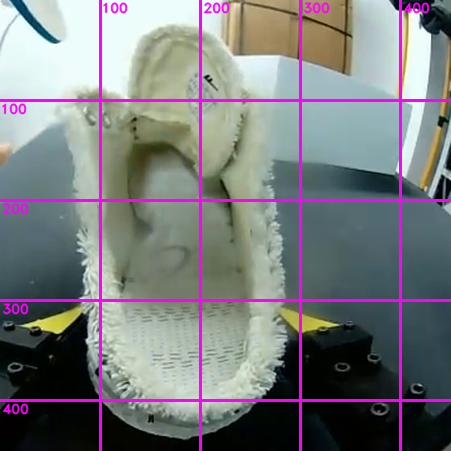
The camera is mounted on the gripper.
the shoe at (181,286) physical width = 0.079 metres
